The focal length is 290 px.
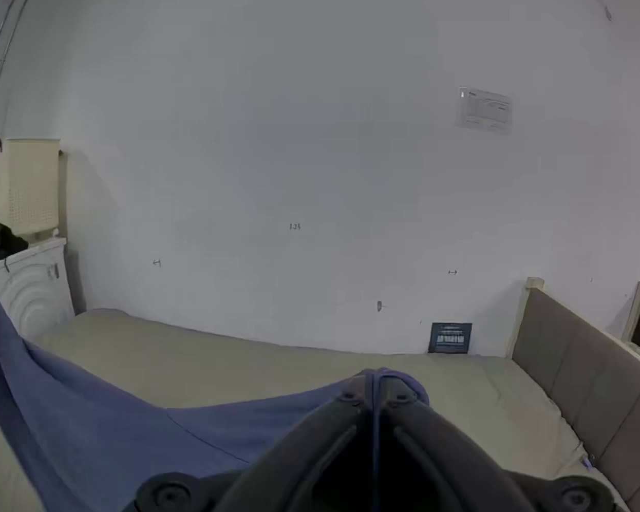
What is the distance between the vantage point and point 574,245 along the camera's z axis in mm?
952

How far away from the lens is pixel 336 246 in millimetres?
1095

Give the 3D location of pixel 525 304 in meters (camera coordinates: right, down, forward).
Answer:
(0.822, 0.207, 0.969)

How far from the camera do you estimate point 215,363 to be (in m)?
0.990

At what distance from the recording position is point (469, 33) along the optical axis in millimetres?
828

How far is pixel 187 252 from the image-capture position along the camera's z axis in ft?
3.886

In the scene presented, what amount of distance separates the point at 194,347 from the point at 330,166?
0.876 m

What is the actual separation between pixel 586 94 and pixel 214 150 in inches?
64.55

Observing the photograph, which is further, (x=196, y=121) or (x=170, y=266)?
(x=170, y=266)

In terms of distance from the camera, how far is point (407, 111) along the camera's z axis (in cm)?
94.9

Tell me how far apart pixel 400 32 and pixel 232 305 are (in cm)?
128.4

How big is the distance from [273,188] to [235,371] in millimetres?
670

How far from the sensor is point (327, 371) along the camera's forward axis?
99.6 cm

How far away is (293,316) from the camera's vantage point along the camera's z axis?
1.179 m

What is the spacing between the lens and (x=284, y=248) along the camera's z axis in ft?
3.681

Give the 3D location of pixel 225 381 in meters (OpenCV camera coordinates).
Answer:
(-0.325, 0.407, 0.893)

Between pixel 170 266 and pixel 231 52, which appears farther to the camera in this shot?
pixel 170 266

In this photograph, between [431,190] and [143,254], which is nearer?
[431,190]

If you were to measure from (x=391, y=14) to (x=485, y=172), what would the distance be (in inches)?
29.11

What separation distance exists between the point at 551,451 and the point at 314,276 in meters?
0.985

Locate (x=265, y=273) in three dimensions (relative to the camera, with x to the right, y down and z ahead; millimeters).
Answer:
(-216, 68, 1154)
